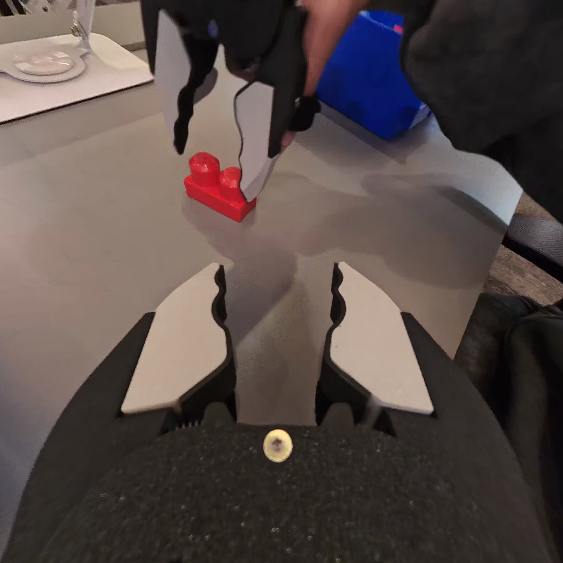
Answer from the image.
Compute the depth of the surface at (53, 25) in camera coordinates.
about 37.0 centimeters

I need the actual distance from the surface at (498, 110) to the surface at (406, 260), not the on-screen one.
about 12.9 centimeters

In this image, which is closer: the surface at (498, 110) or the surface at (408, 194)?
the surface at (498, 110)

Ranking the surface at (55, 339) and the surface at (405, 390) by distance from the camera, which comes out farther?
the surface at (55, 339)

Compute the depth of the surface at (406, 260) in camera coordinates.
about 23.6 centimeters

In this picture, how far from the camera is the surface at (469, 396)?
about 6.2 centimeters

